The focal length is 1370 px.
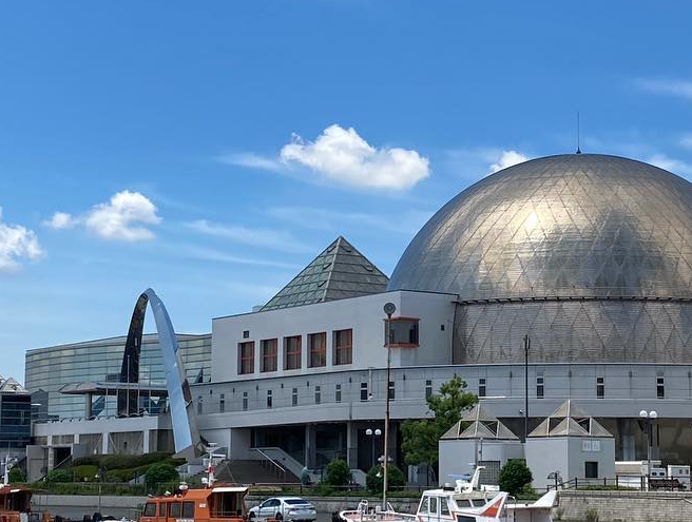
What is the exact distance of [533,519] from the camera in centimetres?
5121

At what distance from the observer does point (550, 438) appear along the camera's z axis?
78.3 meters

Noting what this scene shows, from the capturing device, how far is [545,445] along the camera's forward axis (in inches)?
3089

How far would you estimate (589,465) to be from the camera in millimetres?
77665

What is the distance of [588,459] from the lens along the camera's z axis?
3053 inches

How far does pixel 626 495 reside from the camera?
65.6 metres

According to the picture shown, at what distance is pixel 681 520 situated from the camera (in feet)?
206

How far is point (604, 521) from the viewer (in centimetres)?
6472

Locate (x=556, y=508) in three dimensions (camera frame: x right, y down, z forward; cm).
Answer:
(1048, 1235, 6773)

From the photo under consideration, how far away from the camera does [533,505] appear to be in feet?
167
